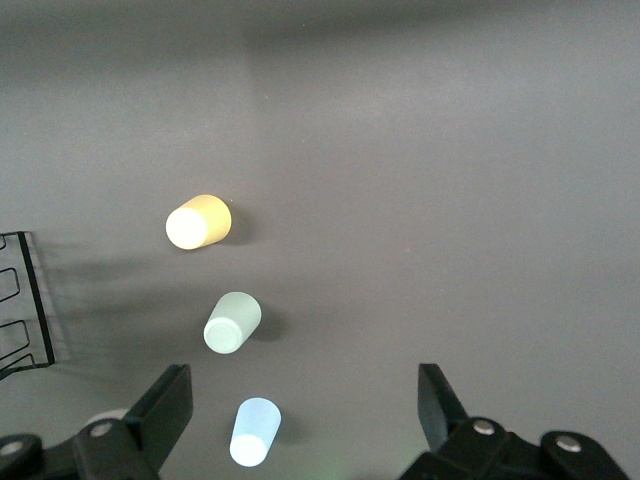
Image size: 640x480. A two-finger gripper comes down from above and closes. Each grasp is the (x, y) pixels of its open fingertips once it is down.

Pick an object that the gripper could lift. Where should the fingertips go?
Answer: [[183, 197], [212, 249]]

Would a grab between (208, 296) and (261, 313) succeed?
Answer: No

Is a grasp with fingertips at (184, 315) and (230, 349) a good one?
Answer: No

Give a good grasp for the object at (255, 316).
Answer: [[205, 311], [253, 339]]

